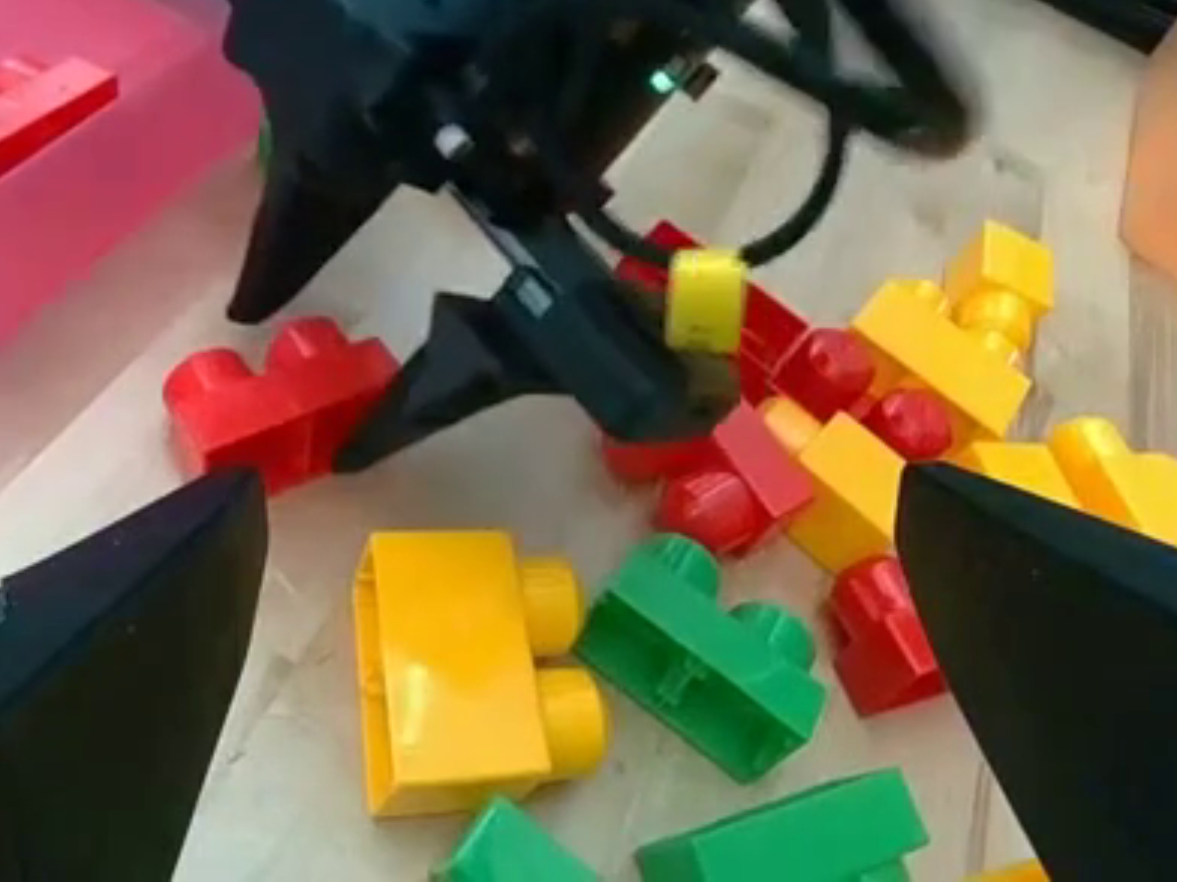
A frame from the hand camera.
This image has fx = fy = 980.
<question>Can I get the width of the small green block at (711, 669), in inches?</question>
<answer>Just about 1.6 in.</answer>
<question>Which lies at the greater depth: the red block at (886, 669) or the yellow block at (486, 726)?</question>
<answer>the red block</answer>
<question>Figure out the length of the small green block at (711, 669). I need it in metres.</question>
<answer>Probably 0.064 m.</answer>
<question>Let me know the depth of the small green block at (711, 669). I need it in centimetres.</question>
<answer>That's 25.7 cm.</answer>
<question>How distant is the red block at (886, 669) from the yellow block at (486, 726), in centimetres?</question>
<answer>roughly 12.8 cm</answer>
